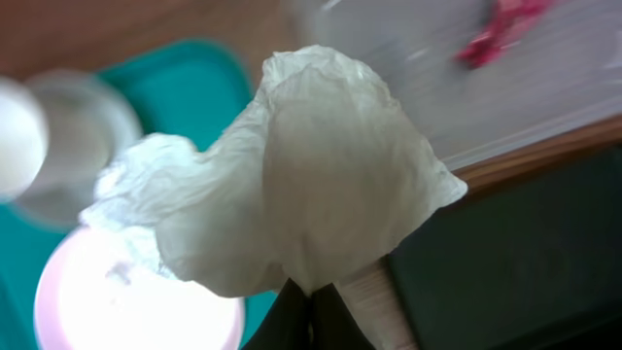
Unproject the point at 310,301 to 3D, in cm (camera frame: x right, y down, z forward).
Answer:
(0.1, 3.3, 8.0)

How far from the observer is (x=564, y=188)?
0.297m

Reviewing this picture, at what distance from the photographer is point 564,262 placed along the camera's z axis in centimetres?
30.2

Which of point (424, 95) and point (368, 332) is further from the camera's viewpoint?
point (368, 332)

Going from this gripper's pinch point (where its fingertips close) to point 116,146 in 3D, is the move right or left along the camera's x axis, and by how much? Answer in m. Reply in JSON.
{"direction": "left", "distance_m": 0.176}

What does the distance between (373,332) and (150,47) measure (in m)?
0.349

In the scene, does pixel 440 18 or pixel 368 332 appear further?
pixel 368 332

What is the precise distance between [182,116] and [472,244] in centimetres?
30.1

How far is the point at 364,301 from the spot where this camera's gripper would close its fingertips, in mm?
238

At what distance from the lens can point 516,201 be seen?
0.970 feet

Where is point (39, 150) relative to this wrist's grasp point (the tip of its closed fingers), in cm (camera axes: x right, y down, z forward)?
(-17.7, -5.0, 11.0)

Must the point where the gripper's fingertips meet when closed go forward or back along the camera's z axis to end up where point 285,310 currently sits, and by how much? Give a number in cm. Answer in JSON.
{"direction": "back", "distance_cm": 2.6}

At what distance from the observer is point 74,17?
29.1 centimetres

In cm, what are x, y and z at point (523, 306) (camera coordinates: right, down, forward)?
(21.0, 13.0, 30.4)

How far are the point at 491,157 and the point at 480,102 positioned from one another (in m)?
0.054

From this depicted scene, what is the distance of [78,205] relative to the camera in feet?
0.891

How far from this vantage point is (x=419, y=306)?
0.986ft

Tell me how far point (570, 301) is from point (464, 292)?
0.349 feet

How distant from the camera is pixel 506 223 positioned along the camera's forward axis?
0.978ft

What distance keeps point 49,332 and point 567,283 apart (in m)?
0.495

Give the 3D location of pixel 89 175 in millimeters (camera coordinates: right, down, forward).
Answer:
(-183, 2, 262)

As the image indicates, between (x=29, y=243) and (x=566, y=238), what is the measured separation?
51.6 centimetres

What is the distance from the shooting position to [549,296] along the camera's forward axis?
30.4 centimetres

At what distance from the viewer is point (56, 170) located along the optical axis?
0.221 m
